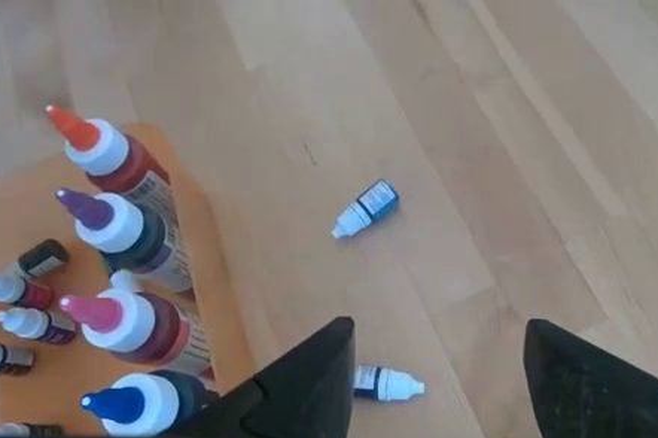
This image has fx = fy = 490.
With the camera turned upside down around its lens axis, which side of the small white-capped bottle at (386, 385) would the small dark food coloring bottle at (45, 258) be on, right or left?
Options: right | left
Answer:
right
If the box drawn around the small white-capped bottle at (386, 385) is expanded until it covers the small dark food coloring bottle at (45, 258) too, which vertical edge of the box stays where it was, the left or right one?
Options: left | right
Answer:
right
